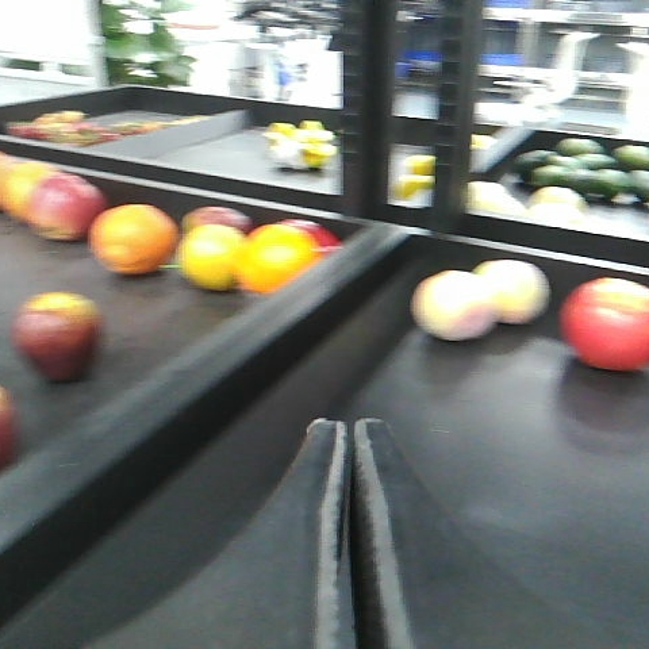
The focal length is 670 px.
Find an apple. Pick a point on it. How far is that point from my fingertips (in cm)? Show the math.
Where the fingertips would meet: pixel (348, 471), depth: about 12.0 cm
Apple: pixel (56, 325), depth: about 60.4 cm
Forward = object depth - fingertip depth = 60.4 - 12.0 = 48.4 cm
Right of the fingertips: about -26.1 cm
Down from the fingertips: about -1.2 cm
Straight-line distance = sqrt(forward^2 + right^2 + down^2) = sqrt(48.4^2 + (-26.1)^2 + (-1.2)^2) = 55.0 cm
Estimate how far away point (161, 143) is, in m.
1.53
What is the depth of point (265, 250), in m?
0.79
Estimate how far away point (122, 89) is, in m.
1.97
